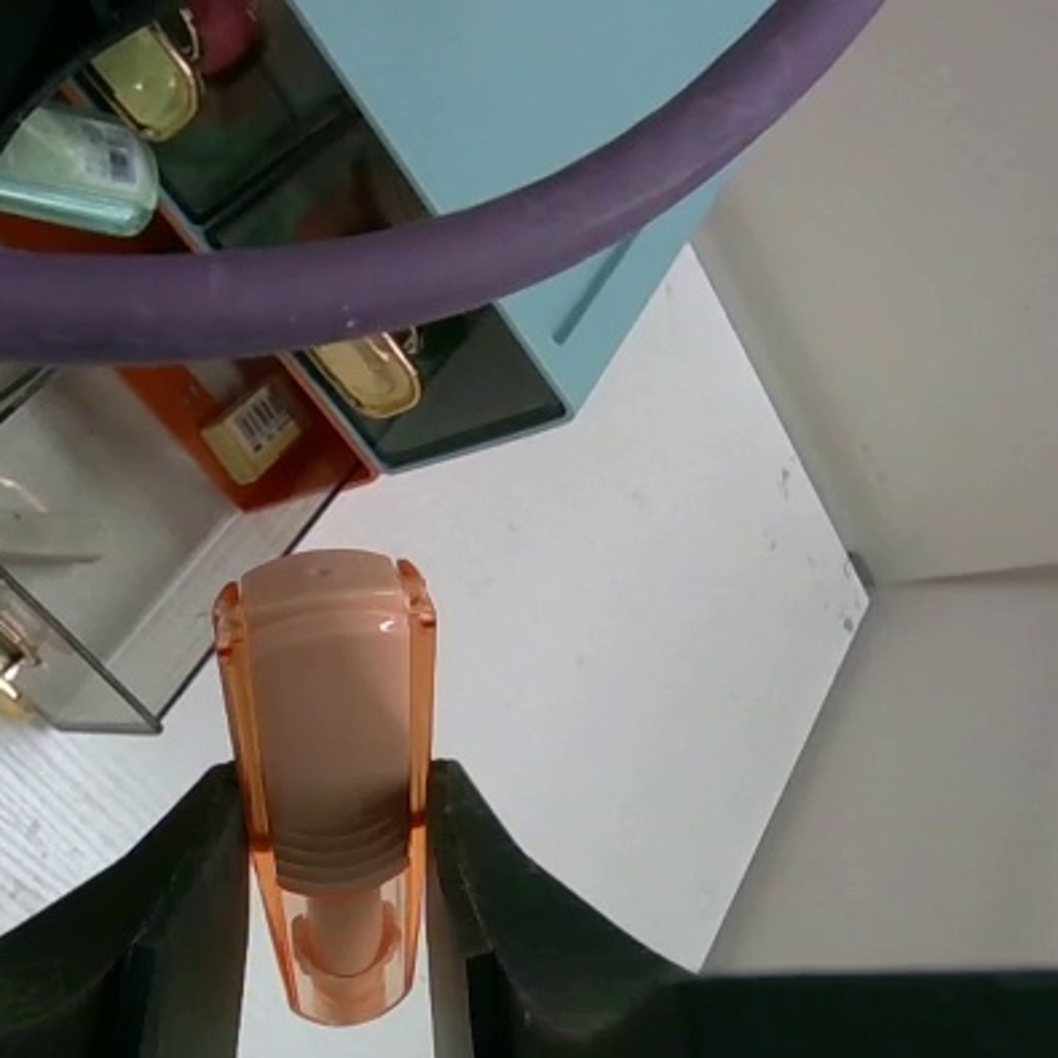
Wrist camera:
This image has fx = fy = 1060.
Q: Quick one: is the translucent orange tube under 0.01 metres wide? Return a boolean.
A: False
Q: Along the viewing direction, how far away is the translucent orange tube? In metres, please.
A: 0.127 metres.
